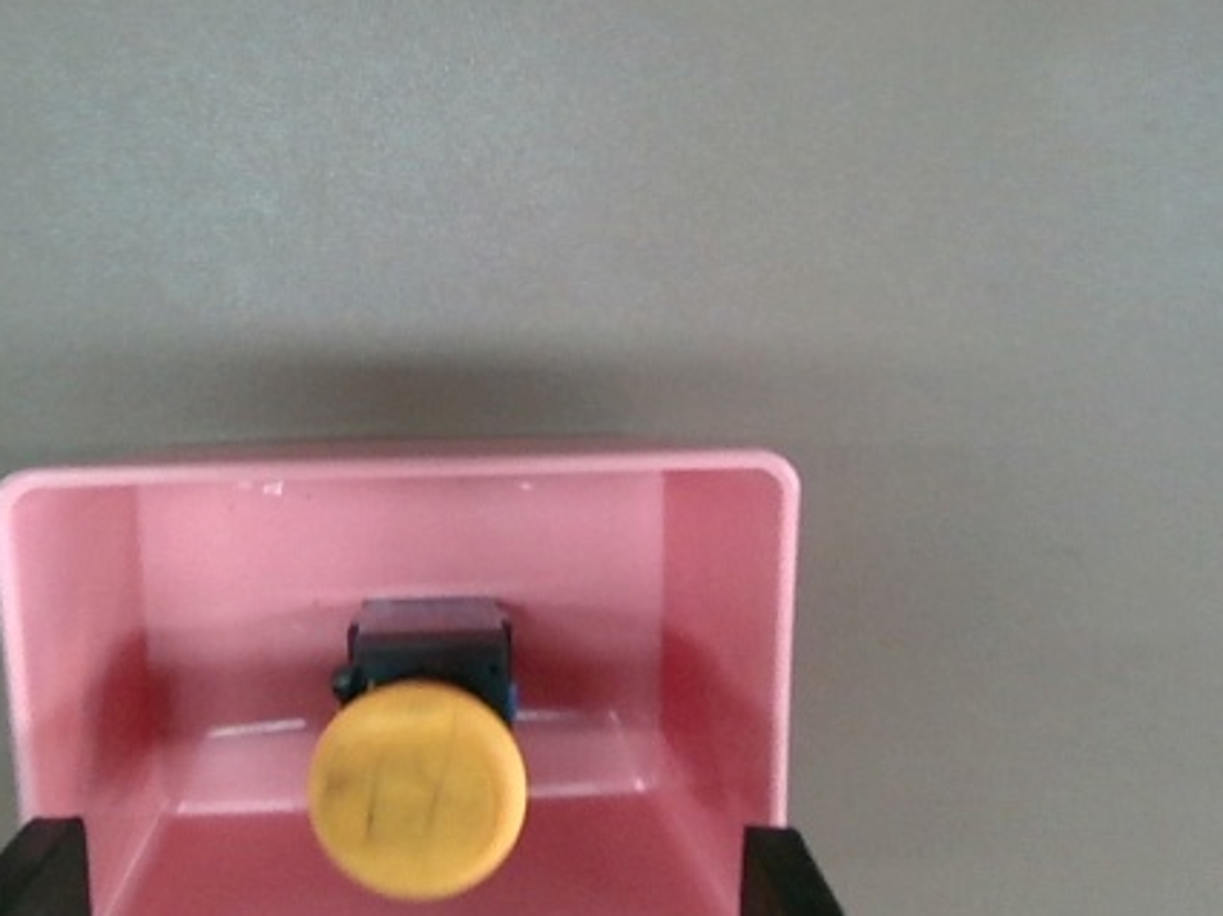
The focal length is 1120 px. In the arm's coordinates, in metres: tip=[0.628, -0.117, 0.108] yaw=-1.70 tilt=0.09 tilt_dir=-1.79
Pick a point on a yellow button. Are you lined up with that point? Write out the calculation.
Yellow button: at (417, 788)
Where the gripper would land: (419, 771)
Error right in the image ≈ -0.001 m
Error up in the image ≈ -0.003 m
Image right, in the arm's axes = (cos(yaw), sin(yaw)) = (cos(-1.70), sin(-1.70)) = (-0.129, -0.992)
Image up, in the arm's axes = (-sin(yaw), cos(yaw)) = (0.992, -0.129)
Move = error right * image right + error up * image up = -0.001 * (-0.129, -0.992) + (-0.003) * (0.992, -0.129) = (-0.003, 0.001) m
New position = tip + move = (0.628, -0.117) + (-0.003, 0.001) = (0.625, -0.116) m
Length of the move = sqrt((-0.003)^2 + 0.001^2) = 0.003 m
Lined up (within 0.02 m)? 0.003 < 0.02, so yes
